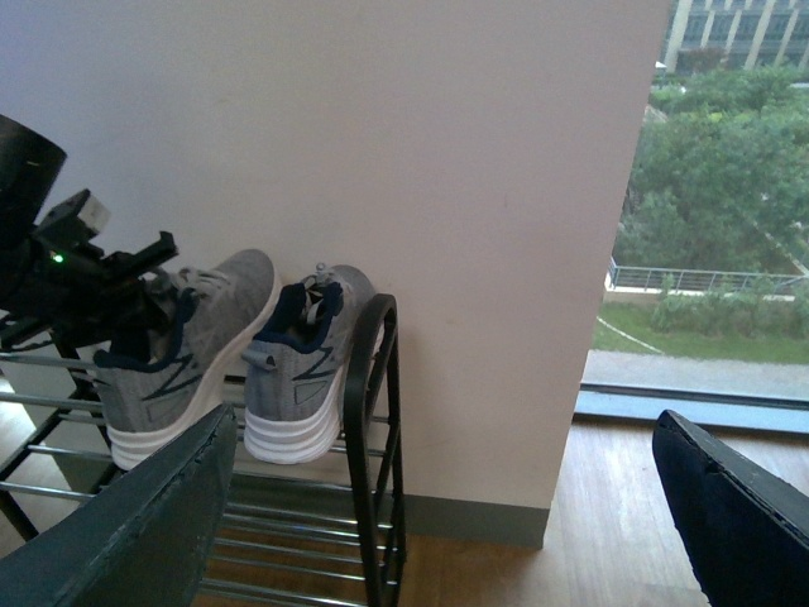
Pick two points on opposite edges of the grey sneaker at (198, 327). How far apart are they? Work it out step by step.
True size ~ 20.8 cm
Opposite edges: (110, 436), (260, 251)
Apparent size = sqrt((260 - 110)**2 + (436 - 251)**2) = 238 px
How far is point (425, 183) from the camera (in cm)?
53.4
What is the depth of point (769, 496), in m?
0.074
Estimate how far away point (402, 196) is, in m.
0.545
